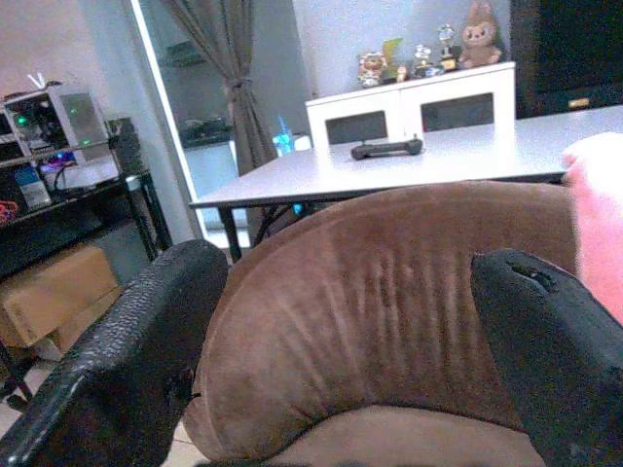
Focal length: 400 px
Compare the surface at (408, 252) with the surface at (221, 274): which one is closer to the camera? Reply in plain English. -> The surface at (221, 274) is in front.
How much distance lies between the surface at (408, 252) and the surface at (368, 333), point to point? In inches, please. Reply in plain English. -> That's roughly 6.2 inches.
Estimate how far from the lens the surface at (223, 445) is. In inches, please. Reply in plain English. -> Roughly 24.6 inches from the viewpoint.
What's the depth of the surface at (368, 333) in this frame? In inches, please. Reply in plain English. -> Somewhere near 27.3 inches.
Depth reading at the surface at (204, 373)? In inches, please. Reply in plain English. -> I'd estimate 24.4 inches.
